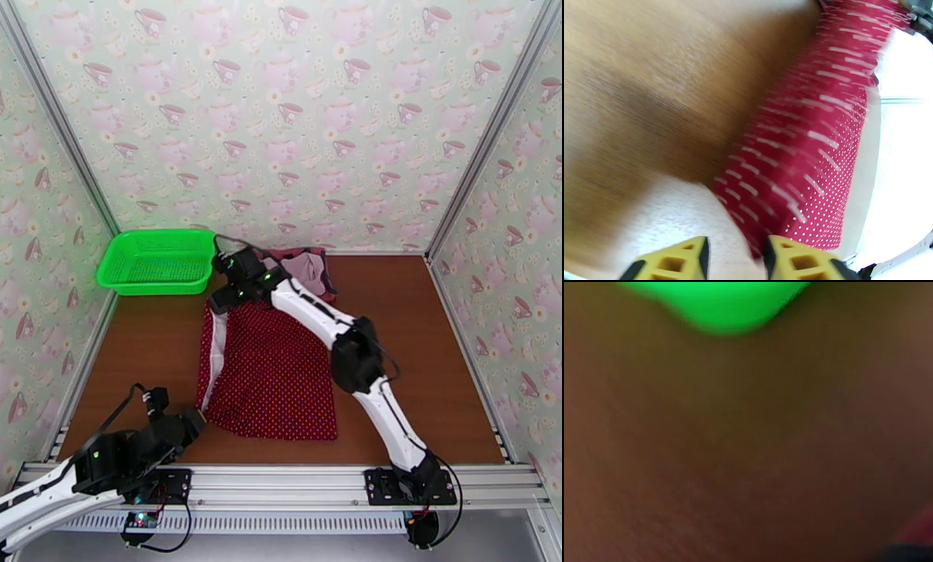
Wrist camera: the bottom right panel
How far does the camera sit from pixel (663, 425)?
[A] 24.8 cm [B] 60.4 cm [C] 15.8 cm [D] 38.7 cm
[A]
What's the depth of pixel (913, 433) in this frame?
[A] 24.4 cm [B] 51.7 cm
[A]
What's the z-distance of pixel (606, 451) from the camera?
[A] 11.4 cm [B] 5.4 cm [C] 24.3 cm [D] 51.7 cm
[C]
